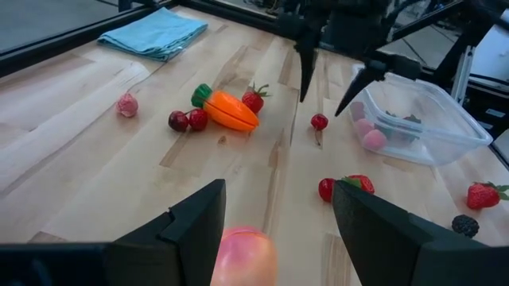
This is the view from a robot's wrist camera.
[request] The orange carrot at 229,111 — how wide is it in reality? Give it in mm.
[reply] roughly 42 millimetres
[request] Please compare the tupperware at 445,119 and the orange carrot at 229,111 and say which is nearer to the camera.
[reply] The orange carrot is in front.
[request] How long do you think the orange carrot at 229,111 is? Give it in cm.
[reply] I'd guess 9.6 centimetres.
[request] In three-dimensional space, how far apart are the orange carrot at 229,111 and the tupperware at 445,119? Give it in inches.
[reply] Straight line: 14.6 inches.
